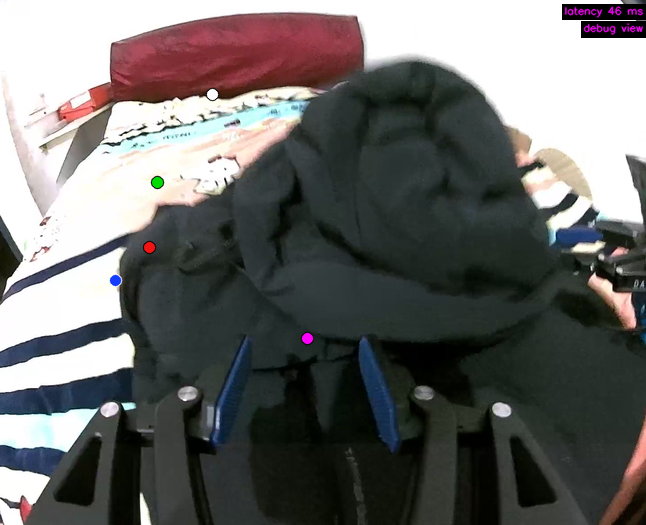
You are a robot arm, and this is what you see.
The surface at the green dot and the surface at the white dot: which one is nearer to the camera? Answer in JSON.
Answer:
{"estimate": "surface at the green dot"}
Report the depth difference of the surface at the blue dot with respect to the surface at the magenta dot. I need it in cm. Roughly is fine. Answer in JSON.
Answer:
{"estimate_cm": 14}
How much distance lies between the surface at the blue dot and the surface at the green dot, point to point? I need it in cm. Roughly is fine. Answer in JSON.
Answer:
{"estimate_cm": 29}
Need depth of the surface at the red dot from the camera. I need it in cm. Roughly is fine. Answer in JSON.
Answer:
{"estimate_cm": 20}
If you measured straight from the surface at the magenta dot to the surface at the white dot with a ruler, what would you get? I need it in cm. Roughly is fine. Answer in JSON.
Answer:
{"estimate_cm": 148}
